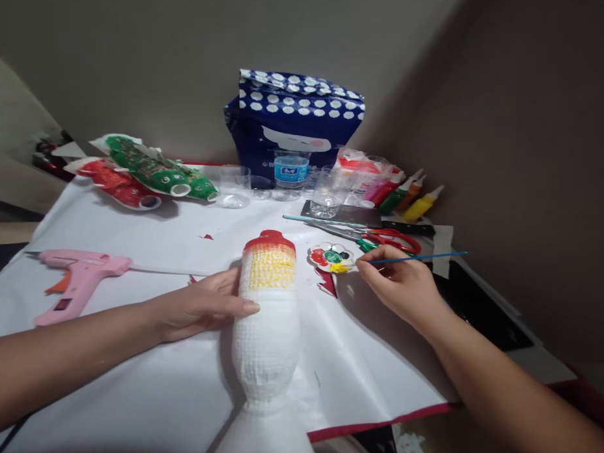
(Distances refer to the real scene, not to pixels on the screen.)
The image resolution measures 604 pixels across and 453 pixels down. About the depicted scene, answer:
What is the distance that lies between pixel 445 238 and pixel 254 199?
40.7 centimetres

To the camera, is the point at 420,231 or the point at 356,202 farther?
the point at 356,202

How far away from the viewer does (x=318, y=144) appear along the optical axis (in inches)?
15.17

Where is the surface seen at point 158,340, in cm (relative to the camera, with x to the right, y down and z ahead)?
(-14.1, 14.9, 19.2)

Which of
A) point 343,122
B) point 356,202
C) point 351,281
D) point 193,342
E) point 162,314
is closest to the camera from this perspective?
point 162,314

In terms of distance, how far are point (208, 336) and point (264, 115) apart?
16.54 inches

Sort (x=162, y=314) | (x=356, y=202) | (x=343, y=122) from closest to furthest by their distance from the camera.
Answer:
1. (x=162, y=314)
2. (x=343, y=122)
3. (x=356, y=202)

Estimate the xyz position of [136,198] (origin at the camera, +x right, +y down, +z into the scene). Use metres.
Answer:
(-0.276, -0.063, 0.324)

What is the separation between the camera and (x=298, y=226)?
0.396 metres

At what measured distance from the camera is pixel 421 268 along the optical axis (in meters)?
0.234

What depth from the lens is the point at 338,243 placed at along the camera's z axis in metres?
0.372

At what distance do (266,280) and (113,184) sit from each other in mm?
350

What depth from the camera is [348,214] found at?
1.495ft

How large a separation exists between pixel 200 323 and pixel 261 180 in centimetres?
35.6

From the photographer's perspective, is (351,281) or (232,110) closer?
(351,281)

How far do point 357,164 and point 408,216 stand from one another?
192 mm

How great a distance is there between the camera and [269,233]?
26.6 cm

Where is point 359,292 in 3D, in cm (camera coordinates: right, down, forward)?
(8.4, 13.0, 30.6)

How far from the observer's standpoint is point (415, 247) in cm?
40.1

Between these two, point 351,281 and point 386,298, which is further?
point 351,281

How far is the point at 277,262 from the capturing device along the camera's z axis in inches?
8.74

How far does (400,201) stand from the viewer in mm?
469

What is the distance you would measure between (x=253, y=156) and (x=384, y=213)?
0.336m
